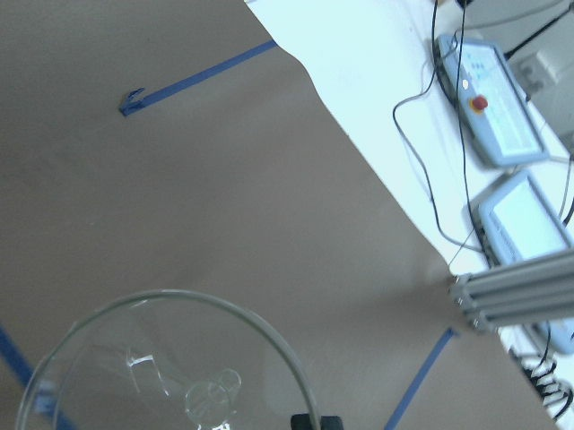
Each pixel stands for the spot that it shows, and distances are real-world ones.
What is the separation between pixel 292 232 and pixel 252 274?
6.6 centimetres

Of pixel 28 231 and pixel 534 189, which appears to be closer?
pixel 28 231

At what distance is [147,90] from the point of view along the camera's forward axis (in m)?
0.41

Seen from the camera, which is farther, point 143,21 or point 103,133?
point 143,21

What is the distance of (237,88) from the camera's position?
457 mm

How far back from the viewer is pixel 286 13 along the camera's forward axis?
69.5 cm

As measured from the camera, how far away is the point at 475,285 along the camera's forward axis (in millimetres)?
472

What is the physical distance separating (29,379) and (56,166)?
0.16 meters

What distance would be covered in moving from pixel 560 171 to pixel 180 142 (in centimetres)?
89.8

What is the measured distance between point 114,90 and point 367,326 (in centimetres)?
34.0

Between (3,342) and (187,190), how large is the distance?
0.18m

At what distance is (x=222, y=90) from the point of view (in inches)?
17.60

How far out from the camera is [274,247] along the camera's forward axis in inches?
16.24

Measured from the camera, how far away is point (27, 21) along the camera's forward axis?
1.219ft

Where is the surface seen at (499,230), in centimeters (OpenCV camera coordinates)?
(36.2, 2.3, 71.4)

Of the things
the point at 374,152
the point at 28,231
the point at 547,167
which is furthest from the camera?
the point at 547,167

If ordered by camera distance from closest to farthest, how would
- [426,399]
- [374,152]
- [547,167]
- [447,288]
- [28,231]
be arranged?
[28,231] < [426,399] < [447,288] < [374,152] < [547,167]

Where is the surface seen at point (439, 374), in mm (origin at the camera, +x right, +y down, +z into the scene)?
(168, 174, 459)

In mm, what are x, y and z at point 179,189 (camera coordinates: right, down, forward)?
(-99, -26, 386)

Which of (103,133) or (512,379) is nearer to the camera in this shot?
(103,133)

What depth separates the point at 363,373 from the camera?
16.26 inches

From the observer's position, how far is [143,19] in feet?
1.41

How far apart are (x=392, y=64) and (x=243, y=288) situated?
0.58 meters
